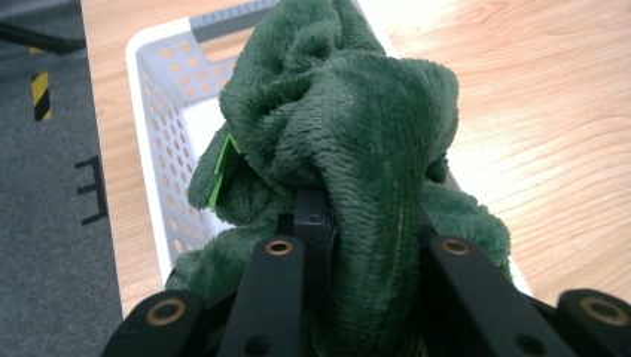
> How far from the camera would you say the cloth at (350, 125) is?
It's 0.071 meters away.
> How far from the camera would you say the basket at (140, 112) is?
It's 0.201 meters away.
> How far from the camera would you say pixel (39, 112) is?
It's 1.002 meters away.
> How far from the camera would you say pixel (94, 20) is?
It's 0.330 meters away.
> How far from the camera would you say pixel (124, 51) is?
It's 0.315 meters away.
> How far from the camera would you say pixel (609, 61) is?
It's 0.299 meters away.
